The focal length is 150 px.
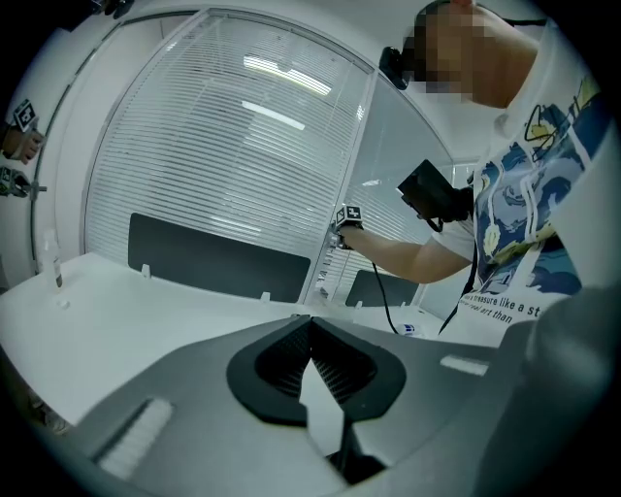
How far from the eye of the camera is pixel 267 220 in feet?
1.906

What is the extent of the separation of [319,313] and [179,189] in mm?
805

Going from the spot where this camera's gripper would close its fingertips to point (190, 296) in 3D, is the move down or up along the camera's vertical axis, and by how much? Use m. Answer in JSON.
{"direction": "down", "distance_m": 0.138}

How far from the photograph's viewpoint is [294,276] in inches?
25.34

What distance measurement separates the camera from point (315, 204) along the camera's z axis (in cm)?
64.4

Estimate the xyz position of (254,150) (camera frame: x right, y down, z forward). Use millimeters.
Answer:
(-220, -382, 507)

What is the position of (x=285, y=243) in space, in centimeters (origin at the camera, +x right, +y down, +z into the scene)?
(-10.3, -1.1, 62.6)

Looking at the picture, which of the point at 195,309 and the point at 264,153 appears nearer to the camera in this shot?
the point at 195,309

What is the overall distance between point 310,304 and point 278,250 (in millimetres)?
336

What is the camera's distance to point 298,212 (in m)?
0.621

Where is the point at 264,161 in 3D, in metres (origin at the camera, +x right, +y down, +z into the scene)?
(-0.182, -0.341, 0.530)

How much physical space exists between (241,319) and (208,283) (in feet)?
0.690

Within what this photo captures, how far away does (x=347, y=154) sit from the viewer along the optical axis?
65.2 cm

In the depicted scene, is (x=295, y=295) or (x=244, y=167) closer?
(x=244, y=167)

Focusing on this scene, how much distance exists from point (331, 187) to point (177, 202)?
657 mm

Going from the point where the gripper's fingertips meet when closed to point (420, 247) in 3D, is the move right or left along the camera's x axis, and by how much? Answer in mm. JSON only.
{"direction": "right", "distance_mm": 279}

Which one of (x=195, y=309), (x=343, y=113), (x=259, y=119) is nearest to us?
(x=195, y=309)

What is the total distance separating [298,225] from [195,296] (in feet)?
1.669

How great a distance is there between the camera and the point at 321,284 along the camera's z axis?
0.731 meters

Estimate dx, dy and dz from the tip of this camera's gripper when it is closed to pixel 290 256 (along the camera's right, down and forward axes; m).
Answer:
(-0.089, -0.006, 0.510)

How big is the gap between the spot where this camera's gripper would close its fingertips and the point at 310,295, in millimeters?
634

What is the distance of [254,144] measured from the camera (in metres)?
0.500

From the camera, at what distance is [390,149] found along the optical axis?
2.432 feet

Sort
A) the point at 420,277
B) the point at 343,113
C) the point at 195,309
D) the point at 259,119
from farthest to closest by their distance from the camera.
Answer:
the point at 343,113, the point at 259,119, the point at 195,309, the point at 420,277

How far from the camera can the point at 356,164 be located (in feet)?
2.240

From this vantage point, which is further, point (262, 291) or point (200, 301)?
point (262, 291)

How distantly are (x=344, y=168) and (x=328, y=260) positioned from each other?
46.6 centimetres
